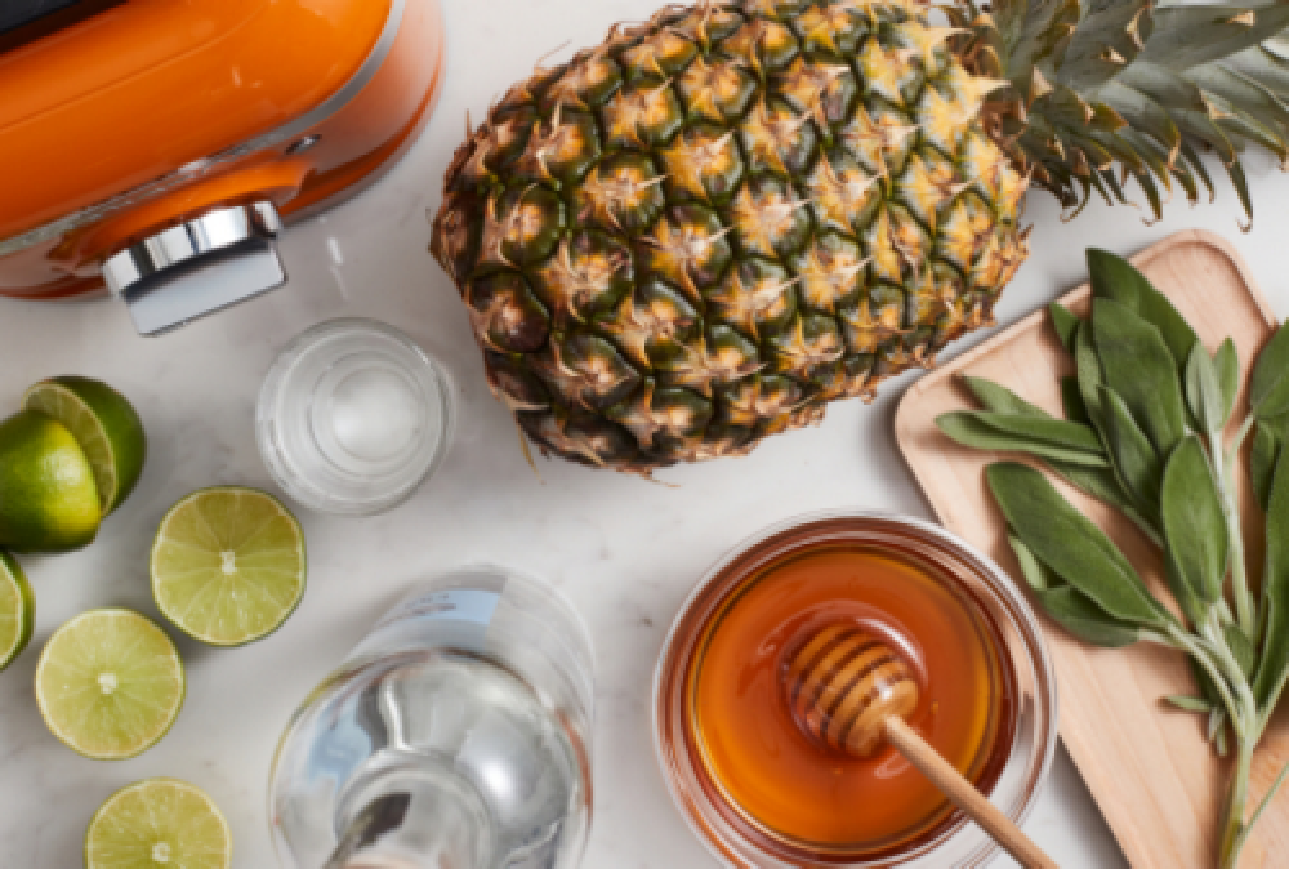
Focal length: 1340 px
### Please estimate how far the lime wedge at (228, 566) lies from the chrome blender cap at (197, 266). Use inches. Round it. Return JSON.
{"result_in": 4}

### I want the one farther from the camera, the honey jar at (795, 769) or the clear glass bottle at (447, 738). Return JSON.
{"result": "honey jar"}

### What's the camera's distance to the chrome blender cap at (197, 266) in inches? Round it. Return JSON.
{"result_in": 14}

### If I'm looking through this camera, how far away is the lime wedge at (228, 566) in inches? Round it. Return JSON.
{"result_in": 16}

